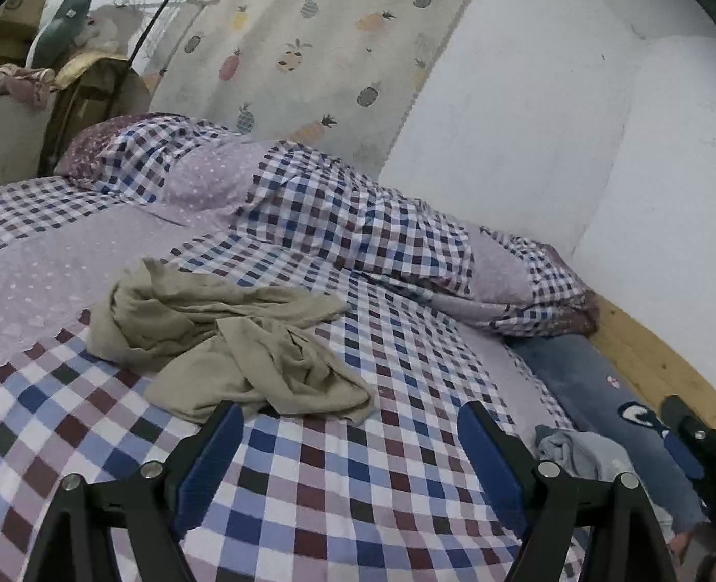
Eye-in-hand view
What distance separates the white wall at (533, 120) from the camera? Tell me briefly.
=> Roughly 44.7 inches.
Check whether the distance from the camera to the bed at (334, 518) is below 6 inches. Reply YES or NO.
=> NO.
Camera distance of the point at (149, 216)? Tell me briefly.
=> Roughly 23.1 inches.
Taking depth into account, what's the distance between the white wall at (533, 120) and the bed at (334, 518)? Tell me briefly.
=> ~62.6 inches
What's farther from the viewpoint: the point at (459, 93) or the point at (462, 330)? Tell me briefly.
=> Probably the point at (459, 93).
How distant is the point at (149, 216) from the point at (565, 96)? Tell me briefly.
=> Best guess: 69.8 inches.
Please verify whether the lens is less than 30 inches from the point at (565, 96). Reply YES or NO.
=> NO.
